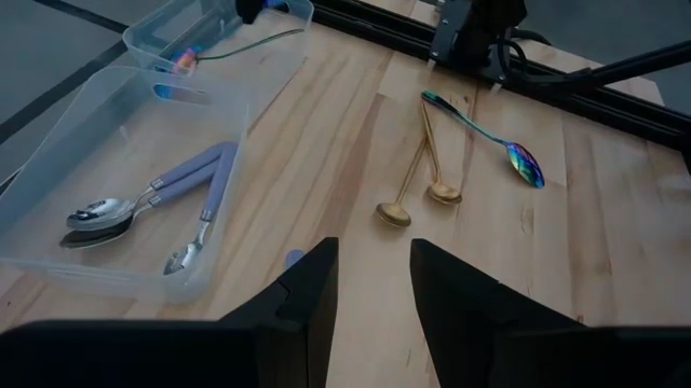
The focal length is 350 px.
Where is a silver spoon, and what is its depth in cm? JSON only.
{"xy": [184, 257], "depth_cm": 29.2}
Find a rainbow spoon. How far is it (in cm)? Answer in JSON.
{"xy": [524, 162], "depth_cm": 44.3}
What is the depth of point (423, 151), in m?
0.442
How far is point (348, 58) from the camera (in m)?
0.521
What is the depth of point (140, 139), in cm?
37.3
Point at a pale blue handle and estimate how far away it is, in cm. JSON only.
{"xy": [227, 160], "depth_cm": 36.5}
